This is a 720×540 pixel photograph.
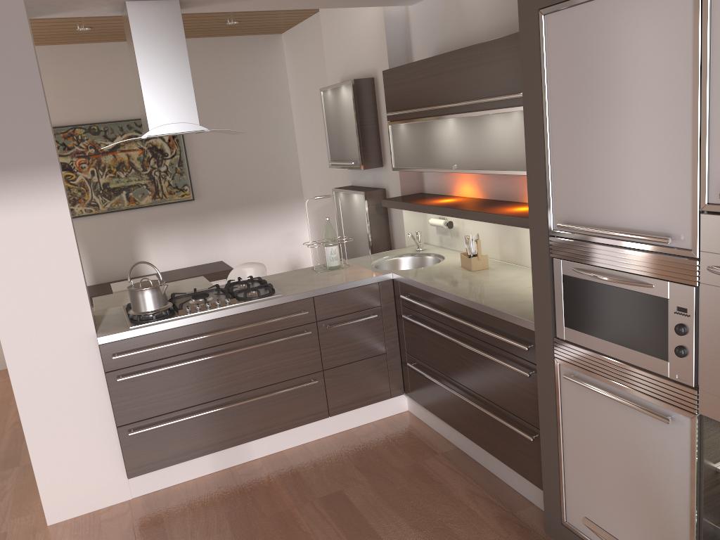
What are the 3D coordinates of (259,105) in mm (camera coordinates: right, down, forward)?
(-989, -1609, 6110)

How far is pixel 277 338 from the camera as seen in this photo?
334 cm

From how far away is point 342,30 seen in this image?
4506mm

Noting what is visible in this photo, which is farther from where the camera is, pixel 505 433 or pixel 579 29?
pixel 505 433

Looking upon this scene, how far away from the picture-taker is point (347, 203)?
15.2 feet

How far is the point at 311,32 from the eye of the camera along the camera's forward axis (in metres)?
5.42

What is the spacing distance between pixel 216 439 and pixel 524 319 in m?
1.76

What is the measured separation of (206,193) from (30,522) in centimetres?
353

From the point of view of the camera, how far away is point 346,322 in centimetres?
347

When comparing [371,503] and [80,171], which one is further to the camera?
[80,171]

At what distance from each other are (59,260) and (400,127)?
1977 millimetres

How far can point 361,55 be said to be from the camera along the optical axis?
4.30m

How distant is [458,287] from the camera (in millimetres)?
3118

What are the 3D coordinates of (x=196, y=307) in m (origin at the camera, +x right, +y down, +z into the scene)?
(-0.84, 0.19, 3.20)

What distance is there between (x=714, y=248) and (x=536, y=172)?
0.72 metres

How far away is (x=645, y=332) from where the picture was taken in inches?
75.7

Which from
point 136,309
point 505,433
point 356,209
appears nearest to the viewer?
point 505,433

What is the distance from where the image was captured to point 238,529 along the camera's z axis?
2.87 metres

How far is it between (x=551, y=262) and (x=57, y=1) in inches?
95.2

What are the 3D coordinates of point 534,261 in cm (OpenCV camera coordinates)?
(65, -3, 234)

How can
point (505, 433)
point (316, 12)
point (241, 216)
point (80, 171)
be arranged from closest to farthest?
1. point (505, 433)
2. point (316, 12)
3. point (80, 171)
4. point (241, 216)

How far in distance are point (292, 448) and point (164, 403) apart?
0.81 meters

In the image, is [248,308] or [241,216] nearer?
[248,308]
